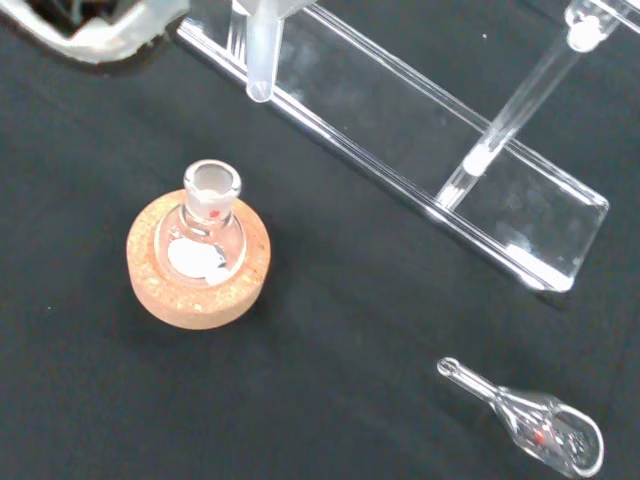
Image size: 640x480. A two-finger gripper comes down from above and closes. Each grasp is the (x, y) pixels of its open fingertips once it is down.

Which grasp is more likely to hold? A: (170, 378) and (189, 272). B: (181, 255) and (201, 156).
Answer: B

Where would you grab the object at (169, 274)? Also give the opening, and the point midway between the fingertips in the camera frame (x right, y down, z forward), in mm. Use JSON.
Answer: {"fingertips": [[150, 200], [266, 208]], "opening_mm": 63, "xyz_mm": [-62, -20, 336]}

